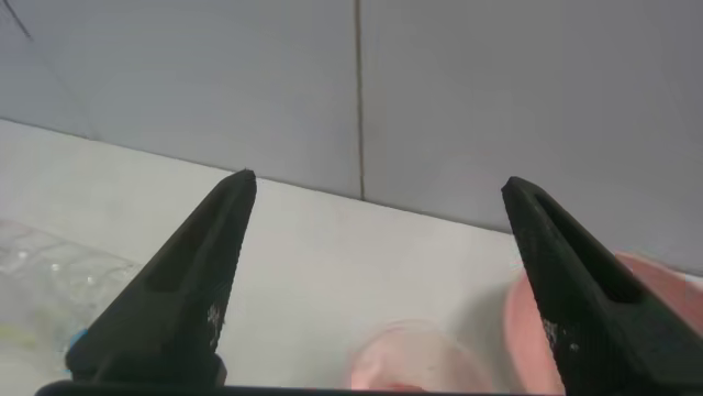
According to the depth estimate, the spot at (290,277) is 0.340 metres from the camera.
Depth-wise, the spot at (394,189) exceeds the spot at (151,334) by 0.315 metres.
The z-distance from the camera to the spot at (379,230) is 0.374 metres.
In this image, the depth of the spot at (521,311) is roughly 0.253 metres.
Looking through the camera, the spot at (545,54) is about 0.241 metres away.
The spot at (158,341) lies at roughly 0.066 metres from the camera.
